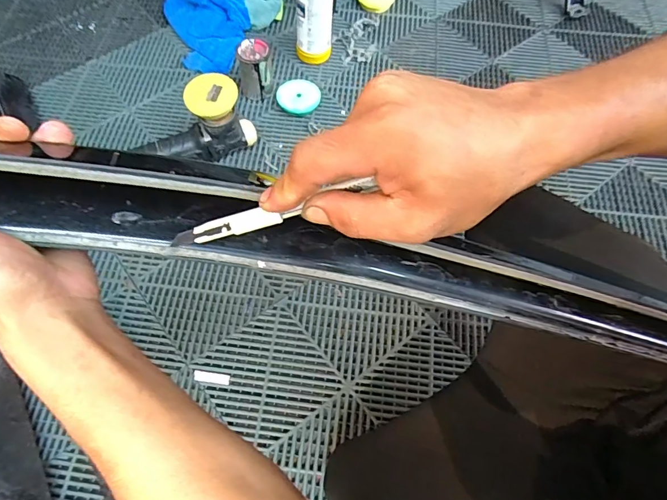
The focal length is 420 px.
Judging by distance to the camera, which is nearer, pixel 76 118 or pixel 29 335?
pixel 29 335

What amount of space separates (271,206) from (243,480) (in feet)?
0.50

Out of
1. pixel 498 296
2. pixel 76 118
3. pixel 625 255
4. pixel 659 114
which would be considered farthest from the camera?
pixel 76 118

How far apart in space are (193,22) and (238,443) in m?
1.09

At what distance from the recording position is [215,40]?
104.1 centimetres

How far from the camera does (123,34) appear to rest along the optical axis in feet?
3.49

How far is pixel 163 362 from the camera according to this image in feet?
2.28

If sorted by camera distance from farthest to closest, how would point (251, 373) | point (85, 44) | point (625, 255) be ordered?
1. point (85, 44)
2. point (251, 373)
3. point (625, 255)

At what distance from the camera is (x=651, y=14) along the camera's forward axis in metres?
1.17

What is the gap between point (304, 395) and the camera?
680 millimetres

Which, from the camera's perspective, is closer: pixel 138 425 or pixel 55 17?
pixel 138 425

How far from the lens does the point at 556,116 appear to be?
214 mm

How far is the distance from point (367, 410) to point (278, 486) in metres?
0.47

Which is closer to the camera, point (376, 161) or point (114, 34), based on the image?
point (376, 161)

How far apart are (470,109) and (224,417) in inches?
24.31

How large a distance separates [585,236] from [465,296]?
0.816ft

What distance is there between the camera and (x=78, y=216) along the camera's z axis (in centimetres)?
23.6

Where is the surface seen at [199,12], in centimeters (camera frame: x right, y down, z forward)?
(-32.9, -57.0, 104.9)

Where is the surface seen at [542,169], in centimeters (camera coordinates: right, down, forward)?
(10.3, -3.9, 21.5)

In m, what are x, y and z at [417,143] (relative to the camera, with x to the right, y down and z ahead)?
(0.036, -0.046, 0.190)

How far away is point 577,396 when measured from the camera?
1.434 feet

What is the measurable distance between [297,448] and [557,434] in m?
0.39

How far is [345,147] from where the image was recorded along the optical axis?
0.19 meters
